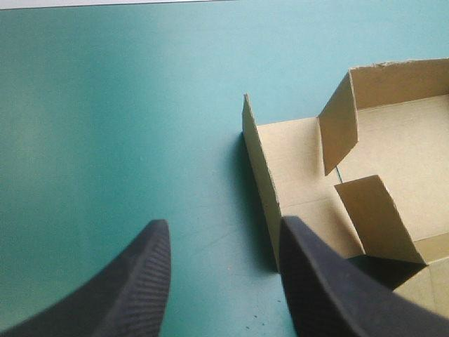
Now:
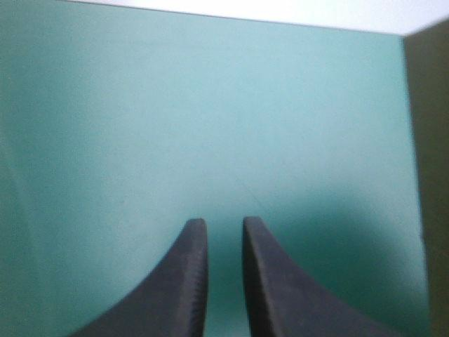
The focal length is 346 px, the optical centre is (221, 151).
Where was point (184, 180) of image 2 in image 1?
[188, 140]
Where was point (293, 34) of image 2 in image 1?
out of view
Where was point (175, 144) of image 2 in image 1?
[181, 111]
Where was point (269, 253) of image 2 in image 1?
on the gripper
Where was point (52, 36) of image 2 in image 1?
[83, 32]
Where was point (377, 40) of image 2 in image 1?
out of view
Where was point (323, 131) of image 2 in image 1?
[324, 90]
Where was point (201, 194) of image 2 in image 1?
[203, 152]
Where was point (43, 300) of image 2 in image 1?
[78, 230]
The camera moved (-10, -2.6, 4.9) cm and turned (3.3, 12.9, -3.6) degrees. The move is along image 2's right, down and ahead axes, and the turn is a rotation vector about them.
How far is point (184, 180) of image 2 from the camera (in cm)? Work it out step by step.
In image 1: (188, 140)
Lens distortion: small
Without the rotation = (188, 140) rotated by (-3.3, -12.9, 3.6) degrees = (106, 155)
Shift in x = 106 − 184 = -78 px
Pixels from centre = 106 − 221 = -115 px
Depth = (focal length × move right − pixels from centre × move ahead) ÷ shift = (346 × (-10) − (-115) × 4.9) ÷ (-78) = (-3460 − (-563.5)) ÷ (-78) = -2896.5 ÷ (-78) = 37.1 cm
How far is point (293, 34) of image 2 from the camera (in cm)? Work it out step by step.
In image 1: out of view, so can't triangulate
Depth ≈ 53.0 cm
